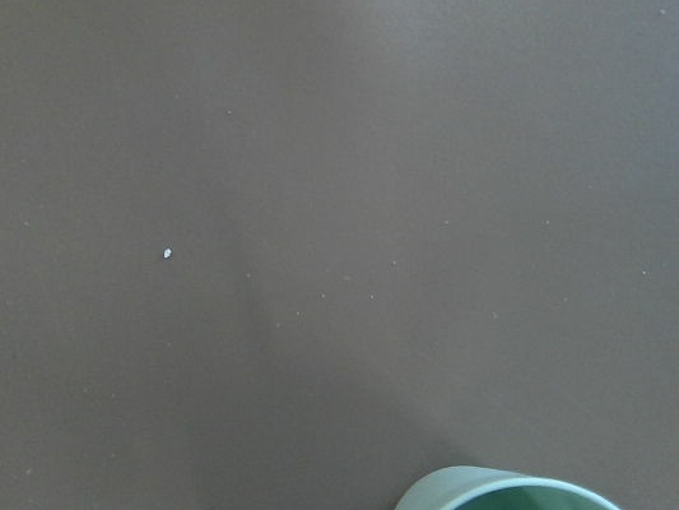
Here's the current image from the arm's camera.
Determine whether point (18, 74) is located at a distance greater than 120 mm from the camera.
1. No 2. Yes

2.

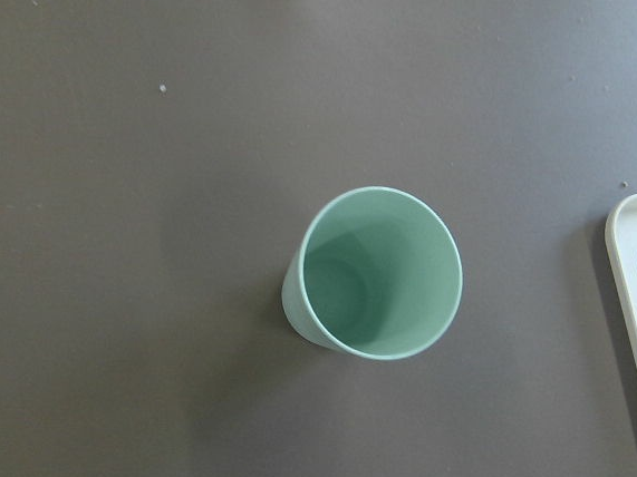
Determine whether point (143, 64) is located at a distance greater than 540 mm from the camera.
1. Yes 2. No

2.

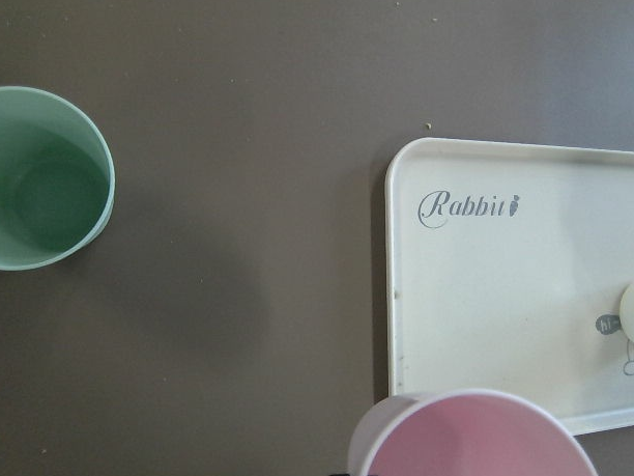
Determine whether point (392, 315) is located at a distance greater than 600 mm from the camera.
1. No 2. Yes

1.

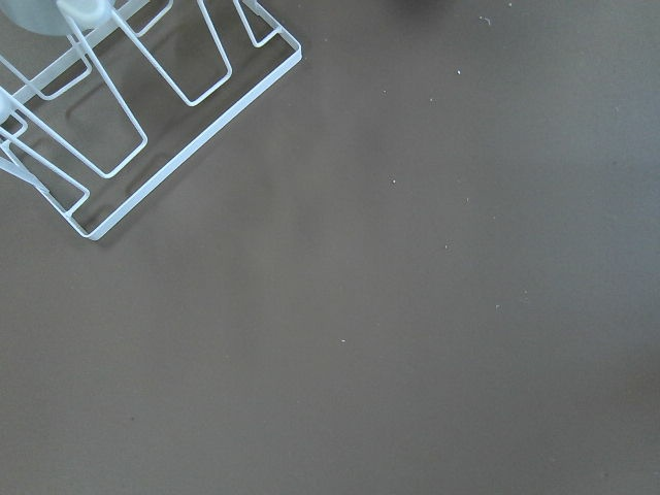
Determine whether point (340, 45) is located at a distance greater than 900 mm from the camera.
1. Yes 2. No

2.

